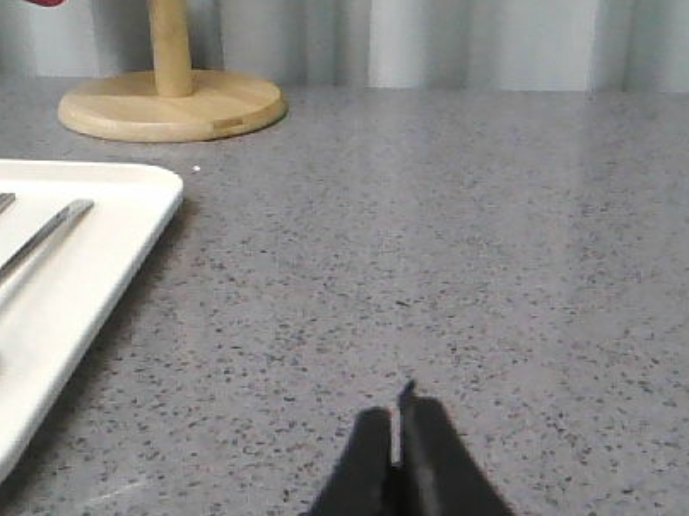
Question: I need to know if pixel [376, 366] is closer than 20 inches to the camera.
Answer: yes

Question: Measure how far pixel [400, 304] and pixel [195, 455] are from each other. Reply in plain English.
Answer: From pixel [400, 304] to pixel [195, 455] it is 4.5 inches.

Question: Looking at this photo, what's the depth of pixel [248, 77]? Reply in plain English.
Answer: The photo places pixel [248, 77] at a depth of 24.7 inches.

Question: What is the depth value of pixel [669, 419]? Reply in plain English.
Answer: From the lens, pixel [669, 419] is about 10.9 inches away.

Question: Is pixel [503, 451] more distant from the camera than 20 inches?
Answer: no

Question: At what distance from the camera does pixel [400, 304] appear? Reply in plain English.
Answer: The range from the camera to pixel [400, 304] is 13.5 inches.

